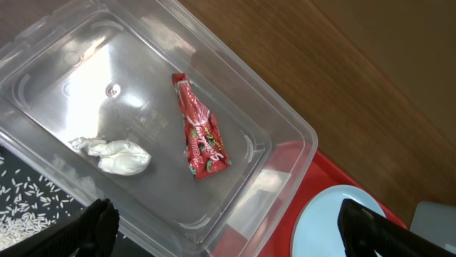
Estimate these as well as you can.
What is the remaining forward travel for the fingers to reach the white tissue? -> 14.0 cm
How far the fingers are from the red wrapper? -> 20.4 cm
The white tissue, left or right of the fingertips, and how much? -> left 11.9 cm
